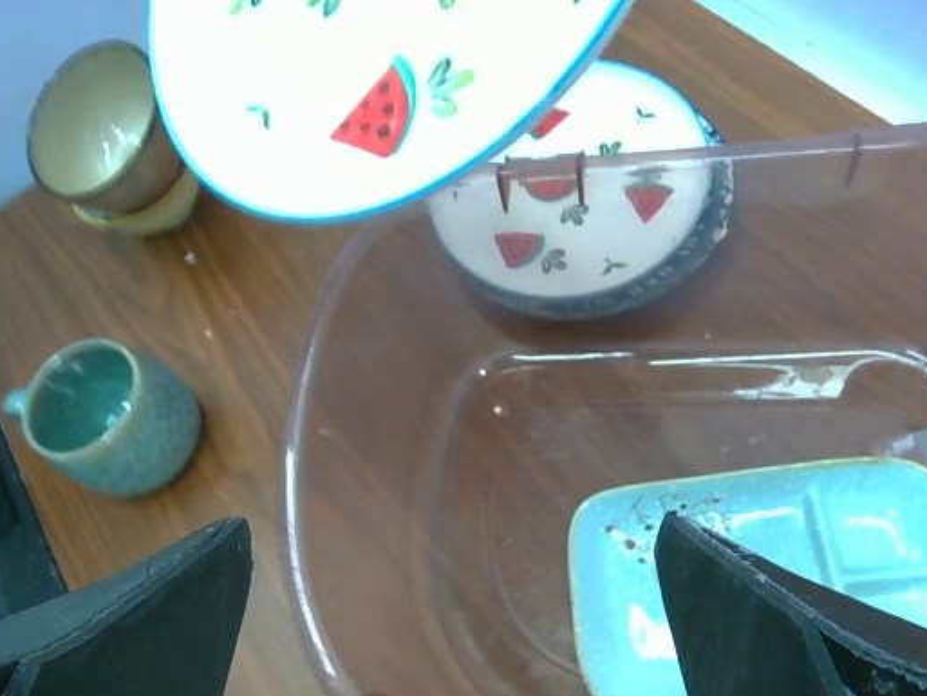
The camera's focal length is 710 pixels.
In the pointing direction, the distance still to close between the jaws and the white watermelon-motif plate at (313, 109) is 15.9 cm.
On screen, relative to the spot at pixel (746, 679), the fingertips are higher.
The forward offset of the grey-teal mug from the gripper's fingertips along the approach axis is 24.6 cm.
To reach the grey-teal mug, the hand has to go left.
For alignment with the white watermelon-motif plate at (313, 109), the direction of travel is left.
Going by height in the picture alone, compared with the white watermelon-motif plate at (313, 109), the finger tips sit lower.
